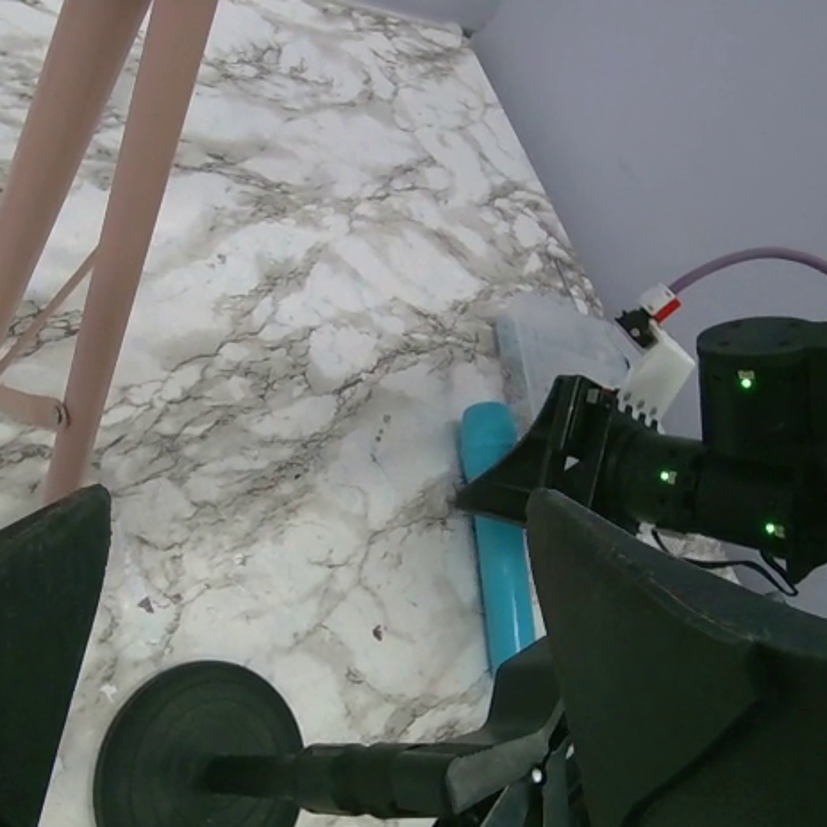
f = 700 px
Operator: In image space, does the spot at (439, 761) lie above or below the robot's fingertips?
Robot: Below.
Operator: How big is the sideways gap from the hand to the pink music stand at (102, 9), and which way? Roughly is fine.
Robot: Left: 0.06 m.
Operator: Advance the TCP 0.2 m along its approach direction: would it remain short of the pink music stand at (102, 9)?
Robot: No.
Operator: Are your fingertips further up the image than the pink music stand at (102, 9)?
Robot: No.
